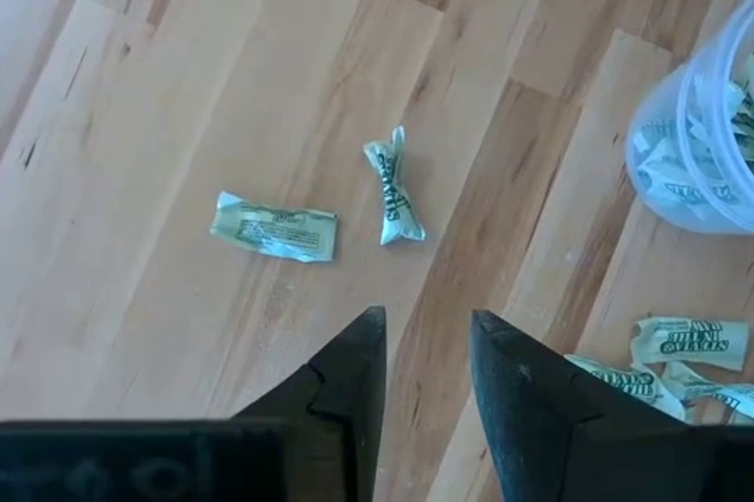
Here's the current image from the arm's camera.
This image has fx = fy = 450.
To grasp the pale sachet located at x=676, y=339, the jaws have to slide right.
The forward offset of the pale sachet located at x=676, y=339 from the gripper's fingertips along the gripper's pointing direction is 11.2 centimetres.
